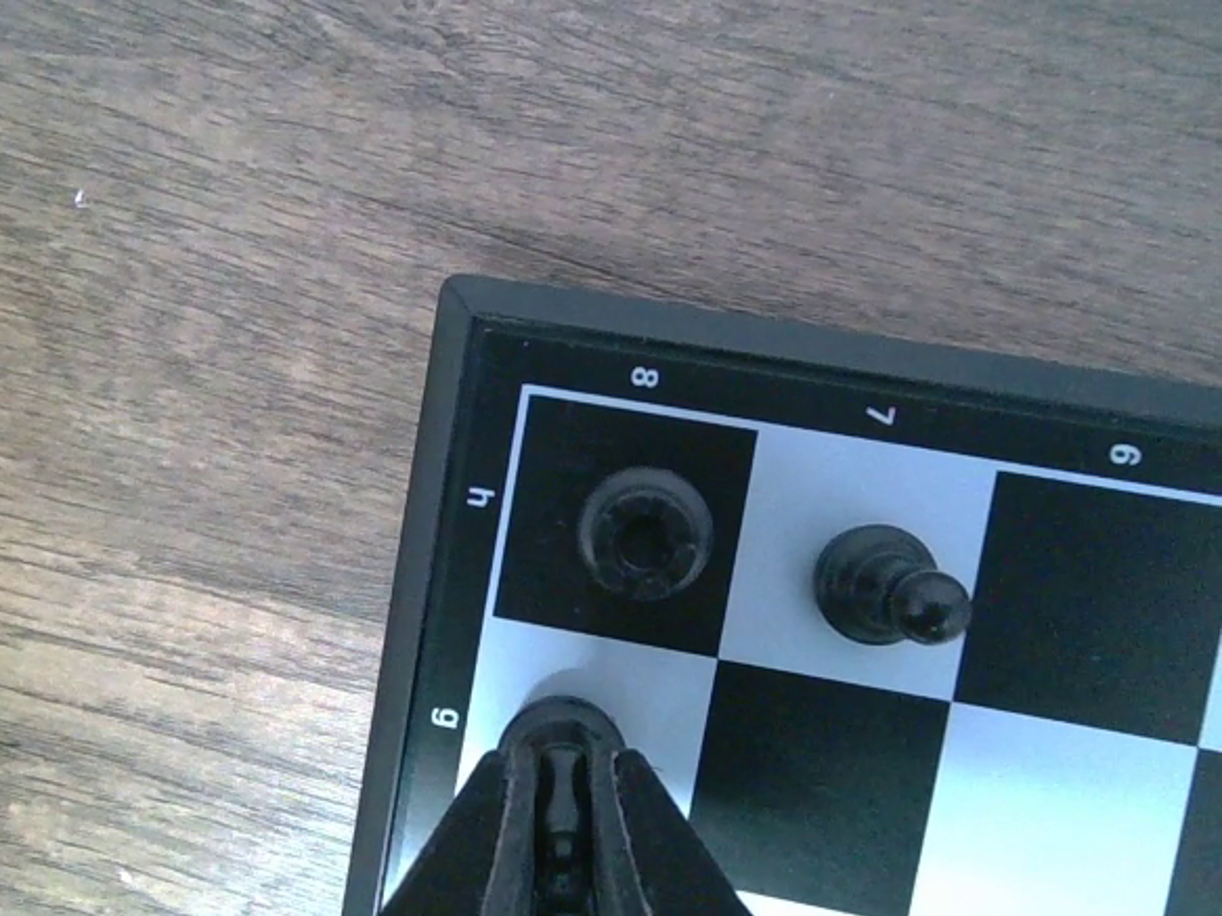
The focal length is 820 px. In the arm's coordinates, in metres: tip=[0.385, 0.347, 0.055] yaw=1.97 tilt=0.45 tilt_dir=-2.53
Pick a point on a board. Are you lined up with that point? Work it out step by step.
Board: pixel (977, 816)
Where the gripper would land: (560, 798)
Offset right in the image: about 0.054 m
Offset up in the image: about -0.008 m
Image right, in the arm's axes = (cos(yaw), sin(yaw)) = (cos(1.97), sin(1.97)) = (-0.389, 0.921)
Image up, in the arm's axes = (-sin(yaw), cos(yaw)) = (-0.921, -0.389)
Move = offset right * image right + offset up * image up = 0.054 * (-0.389, 0.921) + (-0.008) * (-0.921, -0.389) = (-0.014, 0.053) m
Goal = tip + move = (0.385, 0.347) + (-0.014, 0.053) = (0.371, 0.400) m
Distance to move = sqrt((-0.014)^2 + 0.053^2) = 0.055 m
Lined up (within 0.02 m)? 0.055 >= 0.02, so no
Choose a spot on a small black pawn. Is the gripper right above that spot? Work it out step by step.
Small black pawn: pixel (883, 592)
Where the gripper would land: (560, 798)
Offset right in the image: about 0.037 m
Offset up in the image: about 0.024 m
Image right, in the arm's axes = (cos(yaw), sin(yaw)) = (cos(1.97), sin(1.97)) = (-0.389, 0.921)
Image up, in the arm's axes = (-sin(yaw), cos(yaw)) = (-0.921, -0.389)
Move = offset right * image right + offset up * image up = 0.037 * (-0.389, 0.921) + 0.024 * (-0.921, -0.389) = (-0.036, 0.025) m
Goal = tip + move = (0.385, 0.347) + (-0.036, 0.025) = (0.349, 0.372) m
Distance to move = sqrt((-0.036)^2 + 0.025^2) = 0.044 m
Lined up (within 0.02 m)? 0.044 >= 0.02, so no
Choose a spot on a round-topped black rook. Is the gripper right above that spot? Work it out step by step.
Round-topped black rook: pixel (646, 525)
Where the gripper would land: (560, 798)
Offset right in the image: about 0.010 m
Offset up in the image: about 0.032 m
Image right, in the arm's axes = (cos(yaw), sin(yaw)) = (cos(1.97), sin(1.97)) = (-0.389, 0.921)
Image up, in the arm's axes = (-sin(yaw), cos(yaw)) = (-0.921, -0.389)
Move = offset right * image right + offset up * image up = 0.010 * (-0.389, 0.921) + 0.032 * (-0.921, -0.389) = (-0.033, -0.003) m
Goal = tip + move = (0.385, 0.347) + (-0.033, -0.003) = (0.352, 0.344) m
Distance to move = sqrt((-0.033)^2 + (-0.003)^2) = 0.033 m
Lined up (within 0.02 m)? 0.033 >= 0.02, so no
